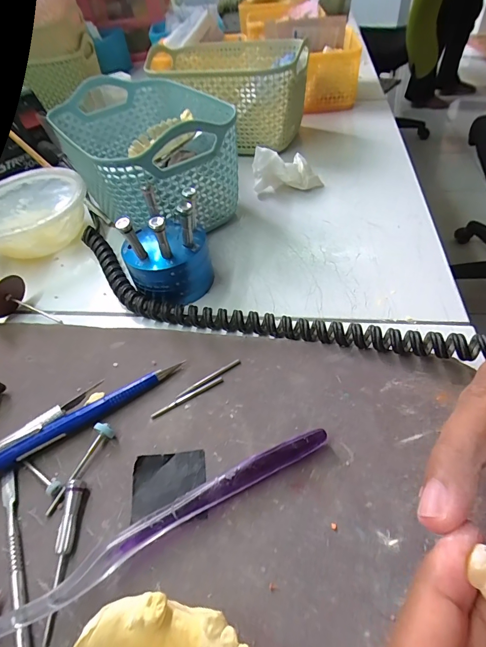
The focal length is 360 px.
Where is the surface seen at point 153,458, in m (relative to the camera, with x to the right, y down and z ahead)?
(-0.045, 0.068, 0.182)

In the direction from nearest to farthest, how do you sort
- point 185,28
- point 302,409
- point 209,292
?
point 302,409, point 209,292, point 185,28

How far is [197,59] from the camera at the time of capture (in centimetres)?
43.9

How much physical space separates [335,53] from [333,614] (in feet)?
1.718

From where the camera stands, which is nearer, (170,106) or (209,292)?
(209,292)

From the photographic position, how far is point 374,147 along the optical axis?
15.78 inches

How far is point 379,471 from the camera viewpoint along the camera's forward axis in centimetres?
17.0

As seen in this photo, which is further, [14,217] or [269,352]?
[14,217]

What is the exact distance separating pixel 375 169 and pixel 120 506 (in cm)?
36.9

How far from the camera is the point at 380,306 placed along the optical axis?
0.794 feet

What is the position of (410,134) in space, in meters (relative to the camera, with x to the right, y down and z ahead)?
(0.918, -1.035, 1.986)

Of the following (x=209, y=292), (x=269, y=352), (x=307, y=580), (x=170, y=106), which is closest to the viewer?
(x=307, y=580)

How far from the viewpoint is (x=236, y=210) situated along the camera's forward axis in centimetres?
32.4

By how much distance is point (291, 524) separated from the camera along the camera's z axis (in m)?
0.158

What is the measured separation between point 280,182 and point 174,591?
12.48 inches

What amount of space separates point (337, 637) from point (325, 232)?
0.259 metres

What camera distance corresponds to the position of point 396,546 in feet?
0.486

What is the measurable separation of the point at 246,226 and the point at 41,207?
0.170 meters

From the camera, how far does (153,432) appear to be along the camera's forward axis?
194 millimetres

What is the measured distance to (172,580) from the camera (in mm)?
149

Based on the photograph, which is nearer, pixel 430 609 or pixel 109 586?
pixel 430 609

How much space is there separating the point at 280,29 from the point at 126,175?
1.383ft

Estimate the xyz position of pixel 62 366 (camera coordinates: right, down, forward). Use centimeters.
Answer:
(-11.5, 2.8, 23.2)
